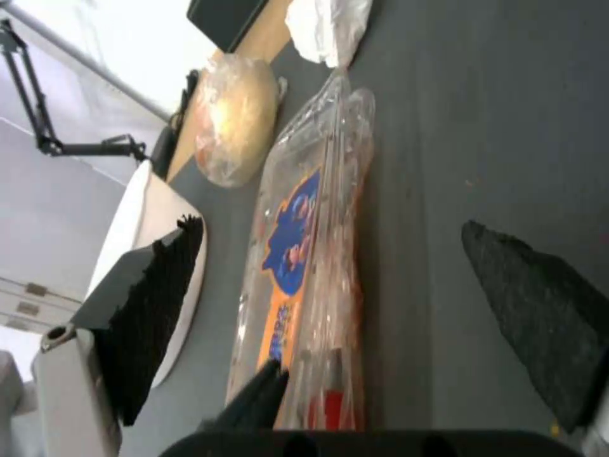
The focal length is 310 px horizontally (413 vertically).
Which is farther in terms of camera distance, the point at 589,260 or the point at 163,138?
the point at 163,138

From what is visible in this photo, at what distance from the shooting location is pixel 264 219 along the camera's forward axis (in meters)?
0.227

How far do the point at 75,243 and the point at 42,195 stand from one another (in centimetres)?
16.0

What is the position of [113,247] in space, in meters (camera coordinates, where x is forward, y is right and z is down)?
(0.461, -0.290, 0.022)

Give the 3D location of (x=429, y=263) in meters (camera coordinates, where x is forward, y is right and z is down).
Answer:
(0.158, 0.064, 0.014)

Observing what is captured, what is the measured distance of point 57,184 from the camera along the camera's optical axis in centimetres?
104.9

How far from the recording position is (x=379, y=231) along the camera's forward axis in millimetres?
189

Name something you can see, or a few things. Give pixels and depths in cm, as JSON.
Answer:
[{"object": "tray", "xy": [305, 266], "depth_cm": 17.3}]

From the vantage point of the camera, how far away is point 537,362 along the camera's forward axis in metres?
0.083

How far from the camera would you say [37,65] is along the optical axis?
83.3 cm

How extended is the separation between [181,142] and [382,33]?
2.041 feet

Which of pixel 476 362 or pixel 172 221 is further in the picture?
pixel 172 221

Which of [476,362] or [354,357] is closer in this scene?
[476,362]

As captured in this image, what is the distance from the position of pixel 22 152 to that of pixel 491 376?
1.371 m

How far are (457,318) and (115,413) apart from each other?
0.134m

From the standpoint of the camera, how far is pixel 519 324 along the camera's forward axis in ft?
0.293

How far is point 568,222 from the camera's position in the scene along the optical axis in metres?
0.120

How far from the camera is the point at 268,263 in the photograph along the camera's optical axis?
0.205 meters
